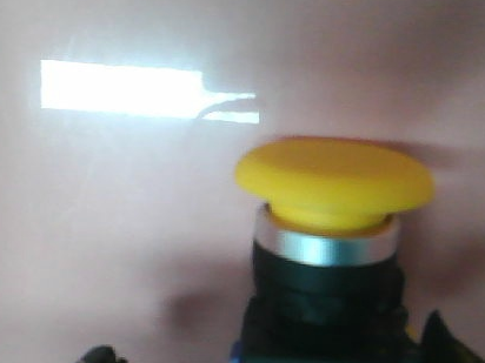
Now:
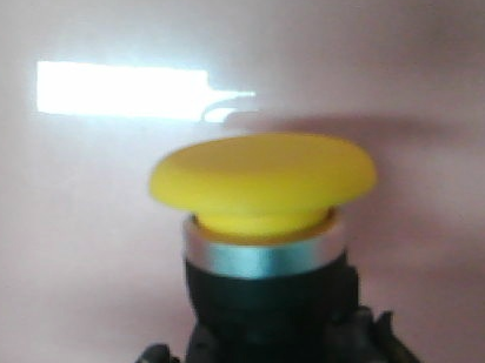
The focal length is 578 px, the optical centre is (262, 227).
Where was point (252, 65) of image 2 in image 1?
[254, 67]
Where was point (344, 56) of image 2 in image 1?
[357, 61]
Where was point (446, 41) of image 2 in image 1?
[474, 47]
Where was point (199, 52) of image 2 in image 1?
[194, 51]
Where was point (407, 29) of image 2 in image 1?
[430, 33]
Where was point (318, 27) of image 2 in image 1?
[329, 27]
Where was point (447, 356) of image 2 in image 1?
out of view
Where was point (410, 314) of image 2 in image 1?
hidden
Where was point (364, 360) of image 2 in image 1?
on the gripper
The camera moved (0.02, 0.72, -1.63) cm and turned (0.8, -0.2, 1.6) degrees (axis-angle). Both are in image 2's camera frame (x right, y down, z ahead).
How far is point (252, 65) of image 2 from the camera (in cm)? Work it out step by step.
Same point in image 1: (254, 67)
Lens distortion: small
Corrected for the turn = (254, 67) rotated by (-0.8, 0.2, -1.6) degrees = (252, 76)
Shift in y = 76 − 65 = 11 px
Pixels from centre = 76 − 227 = -151 px
Depth = (focal length × move down − pixels from centre × move ahead) ÷ shift = (578 × 0.72 − (-151) × (-1.63)) ÷ 11 = (416.16 − 246.13) ÷ 11 = 170.03 ÷ 11 = 15.5 cm
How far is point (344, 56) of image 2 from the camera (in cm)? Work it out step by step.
Same point in image 1: (357, 61)
Lens distortion: small
Corrected for the turn = (357, 61) rotated by (-0.8, 0.2, -1.6) degrees = (354, 67)
Shift in y = 67 − 56 = 11 px
Pixels from centre = 67 − 227 = -160 px
Depth = (focal length × move down − pixels from centre × move ahead) ÷ shift = (578 × 0.72 − (-160) × (-1.63)) ÷ 11 = (416.16 − 260.8) ÷ 11 = 155.36 ÷ 11 = 14.1 cm
